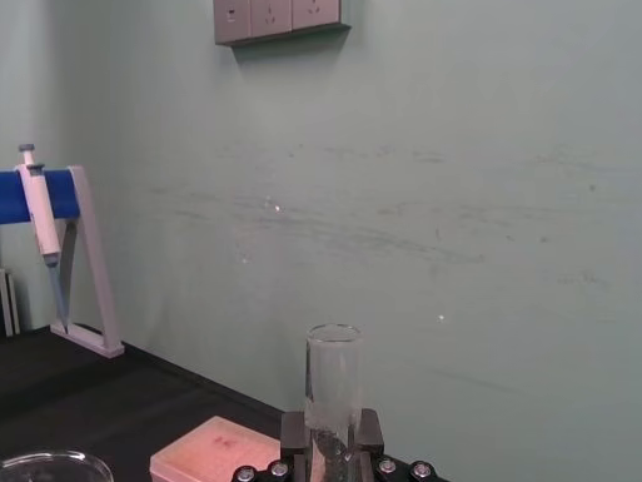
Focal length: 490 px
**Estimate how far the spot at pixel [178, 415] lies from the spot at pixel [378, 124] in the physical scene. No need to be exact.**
0.50 m

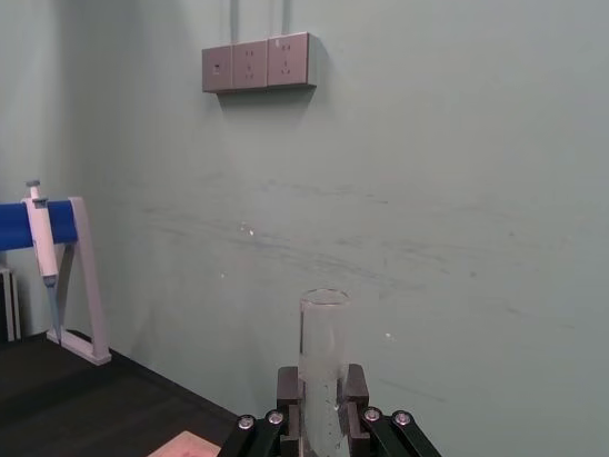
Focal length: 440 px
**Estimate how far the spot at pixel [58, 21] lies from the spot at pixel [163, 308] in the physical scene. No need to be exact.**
0.91 m

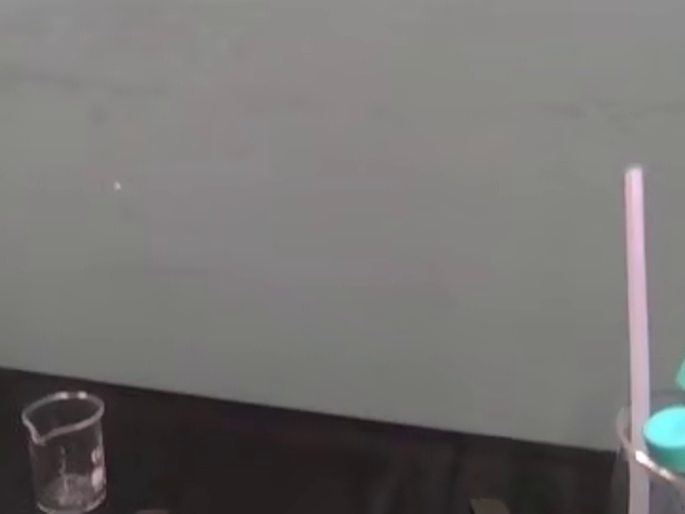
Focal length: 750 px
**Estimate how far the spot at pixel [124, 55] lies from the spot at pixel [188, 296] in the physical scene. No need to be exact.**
0.25 m

